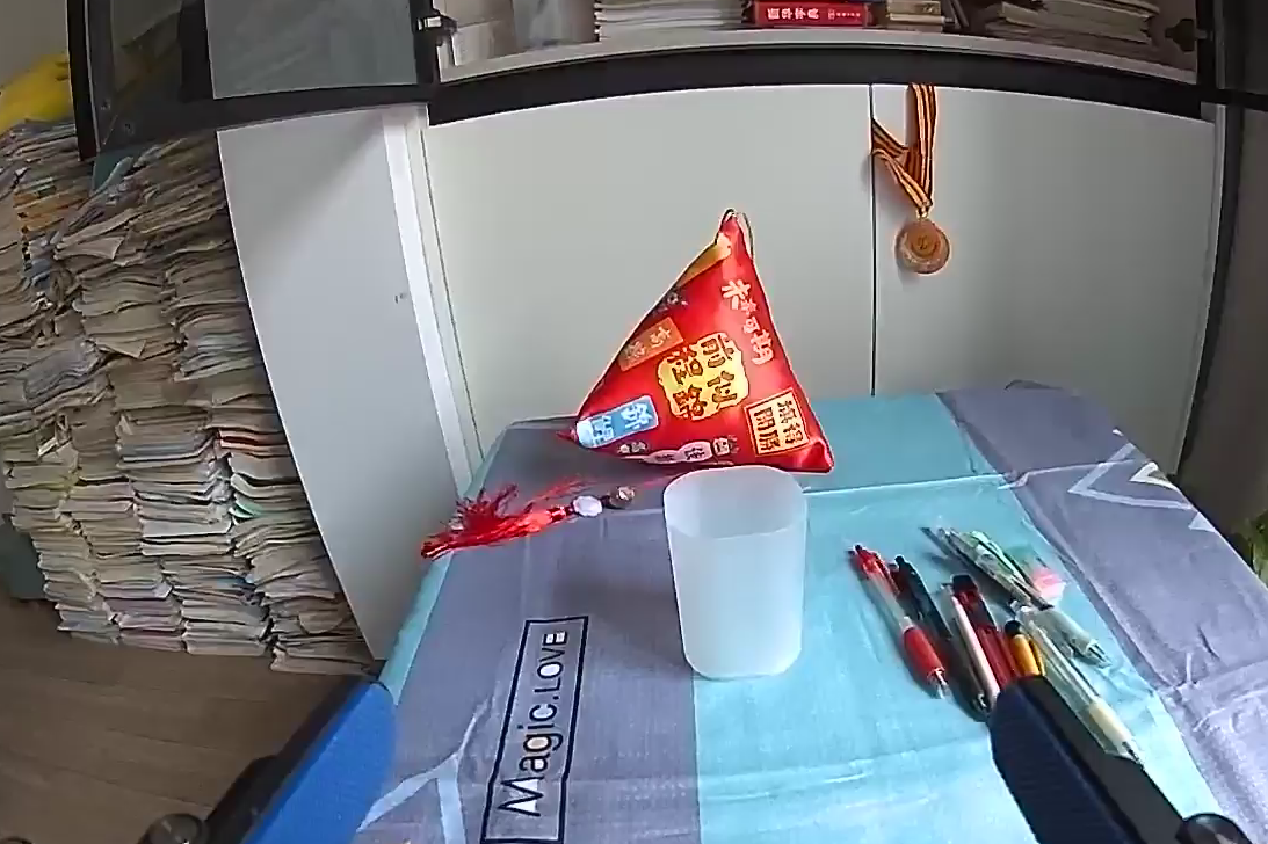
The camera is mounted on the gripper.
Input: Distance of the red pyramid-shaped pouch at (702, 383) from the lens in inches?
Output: I'd say 20.1 inches.
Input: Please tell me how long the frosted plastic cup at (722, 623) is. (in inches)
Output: Estimated 4.5 inches.
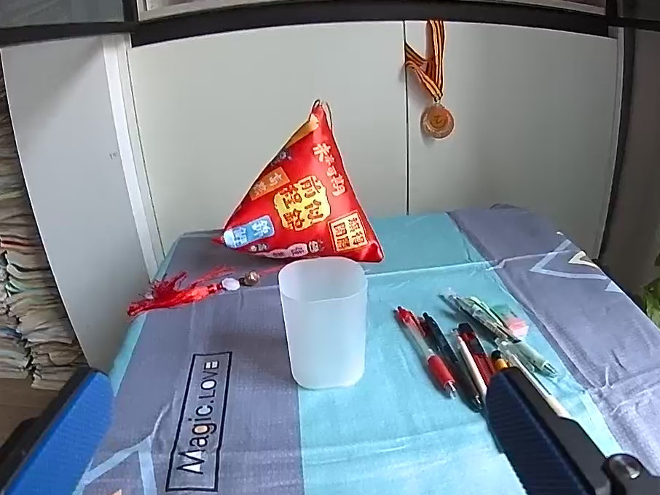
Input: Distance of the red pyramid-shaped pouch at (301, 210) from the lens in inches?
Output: I'd say 20.5 inches.
